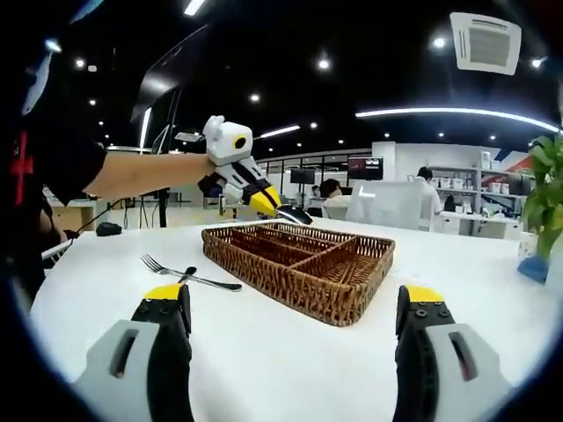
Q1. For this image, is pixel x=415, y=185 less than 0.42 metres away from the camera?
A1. no

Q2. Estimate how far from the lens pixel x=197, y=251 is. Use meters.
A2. 0.378 metres

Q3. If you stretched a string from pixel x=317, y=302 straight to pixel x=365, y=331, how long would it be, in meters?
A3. 0.075 metres

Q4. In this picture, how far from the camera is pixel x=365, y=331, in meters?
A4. 0.174 metres

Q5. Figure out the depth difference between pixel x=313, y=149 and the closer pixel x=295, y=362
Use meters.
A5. 5.159 metres

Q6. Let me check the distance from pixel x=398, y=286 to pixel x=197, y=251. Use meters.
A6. 0.435 metres

